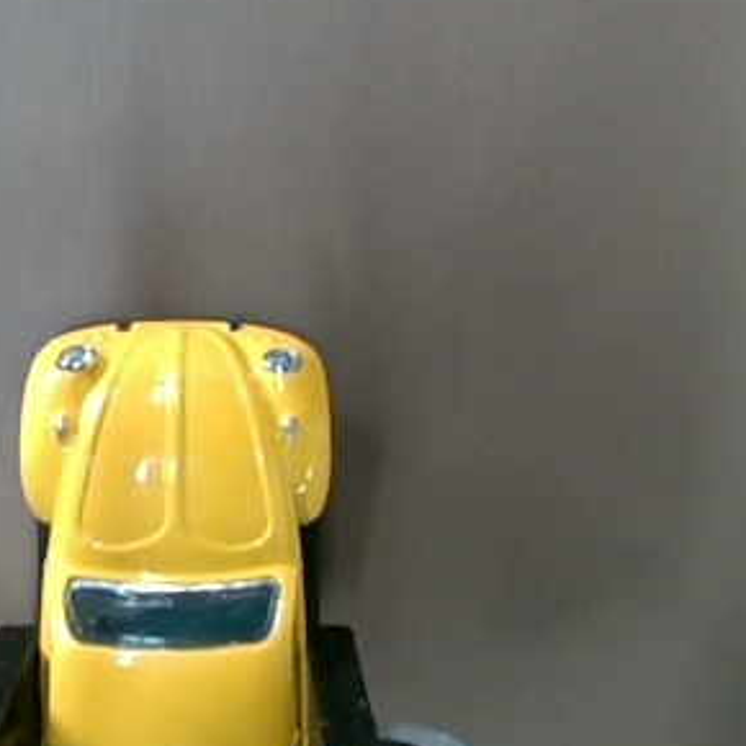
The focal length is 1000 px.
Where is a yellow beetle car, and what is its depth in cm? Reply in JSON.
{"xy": [171, 433], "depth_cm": 14.0}
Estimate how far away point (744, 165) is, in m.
0.17
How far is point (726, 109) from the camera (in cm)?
16.5
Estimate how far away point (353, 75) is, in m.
0.16
